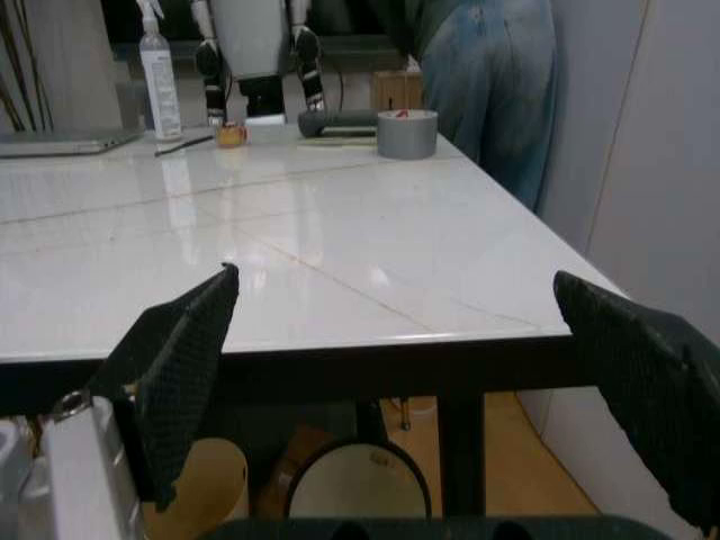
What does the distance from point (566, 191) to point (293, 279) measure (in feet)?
3.090

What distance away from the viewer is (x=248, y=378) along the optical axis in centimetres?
22.6

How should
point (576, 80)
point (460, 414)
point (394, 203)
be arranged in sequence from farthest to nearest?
point (576, 80)
point (394, 203)
point (460, 414)

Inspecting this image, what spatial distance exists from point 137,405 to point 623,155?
98.5 centimetres

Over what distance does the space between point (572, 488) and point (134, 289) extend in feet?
3.932

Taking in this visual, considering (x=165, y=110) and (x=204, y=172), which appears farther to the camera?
(x=165, y=110)

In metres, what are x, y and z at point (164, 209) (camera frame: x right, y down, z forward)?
(-0.227, -0.054, 0.428)

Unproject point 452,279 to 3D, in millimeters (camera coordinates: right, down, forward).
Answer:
(73, 5, 278)

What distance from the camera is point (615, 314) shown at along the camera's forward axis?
92mm

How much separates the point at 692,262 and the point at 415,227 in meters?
0.668

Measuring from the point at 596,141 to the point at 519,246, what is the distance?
728mm

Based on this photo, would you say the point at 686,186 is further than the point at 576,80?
No

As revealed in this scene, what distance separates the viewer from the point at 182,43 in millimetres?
2180

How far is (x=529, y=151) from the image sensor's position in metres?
1.022

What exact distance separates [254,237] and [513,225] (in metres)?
0.252

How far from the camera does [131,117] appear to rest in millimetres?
1906

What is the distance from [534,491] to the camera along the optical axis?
1046 mm

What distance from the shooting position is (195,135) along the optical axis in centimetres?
81.4

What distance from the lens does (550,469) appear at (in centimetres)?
109.6

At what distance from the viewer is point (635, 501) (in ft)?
2.910

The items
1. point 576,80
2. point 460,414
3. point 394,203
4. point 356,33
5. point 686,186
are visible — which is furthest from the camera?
point 356,33

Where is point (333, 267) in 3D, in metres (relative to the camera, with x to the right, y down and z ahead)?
(-0.019, -0.002, 0.301)

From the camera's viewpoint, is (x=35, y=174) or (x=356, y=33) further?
(x=356, y=33)
